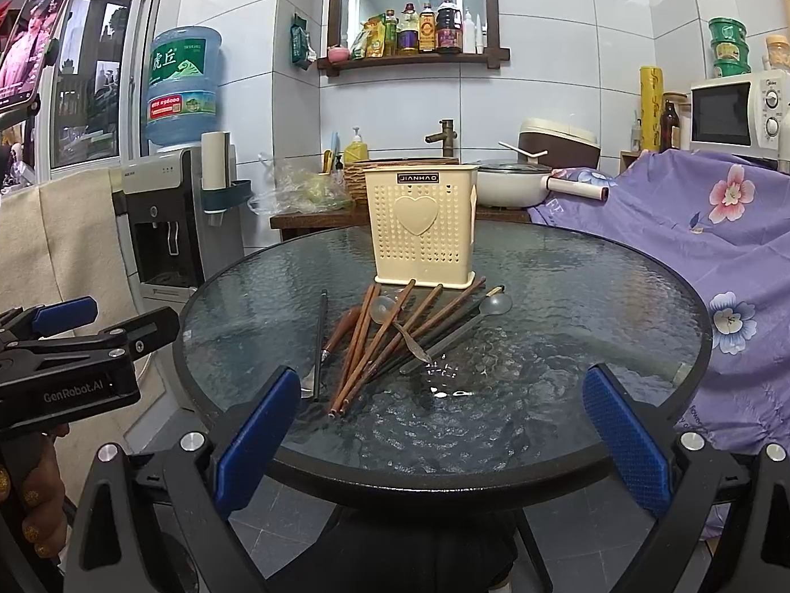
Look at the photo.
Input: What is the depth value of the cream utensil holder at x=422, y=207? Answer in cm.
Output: 42.8 cm
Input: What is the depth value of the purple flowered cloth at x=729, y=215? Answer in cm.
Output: 61.7 cm
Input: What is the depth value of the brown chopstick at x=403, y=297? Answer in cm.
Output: 40.4 cm
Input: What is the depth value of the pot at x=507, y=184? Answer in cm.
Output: 95.4 cm
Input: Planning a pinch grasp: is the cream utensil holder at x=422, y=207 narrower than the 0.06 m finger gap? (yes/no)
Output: No
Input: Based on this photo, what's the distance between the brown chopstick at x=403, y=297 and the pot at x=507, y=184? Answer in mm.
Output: 653 mm
